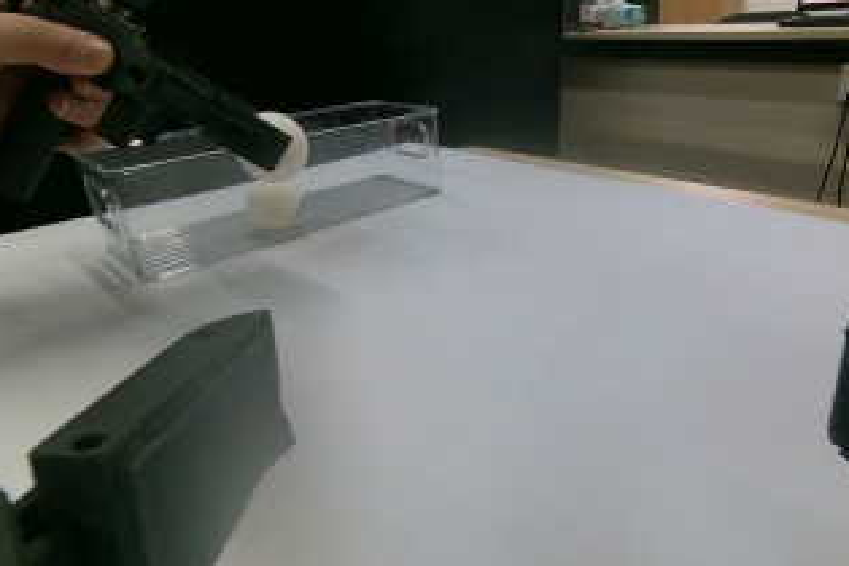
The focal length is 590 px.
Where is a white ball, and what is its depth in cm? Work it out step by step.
Pixel: (273, 195)
Endpoints: (249, 204), (300, 204)
Size in pixels = 300 − 249 = 51 px
Actual size ≈ 3.5 cm
Distance from the camera = focal length × actual size / size in pixels = 590 × 3.5 / 51 = 40.5 cm
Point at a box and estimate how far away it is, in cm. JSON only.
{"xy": [165, 187], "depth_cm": 35.5}
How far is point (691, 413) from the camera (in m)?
0.23
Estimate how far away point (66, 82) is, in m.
0.29
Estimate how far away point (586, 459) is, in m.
0.21
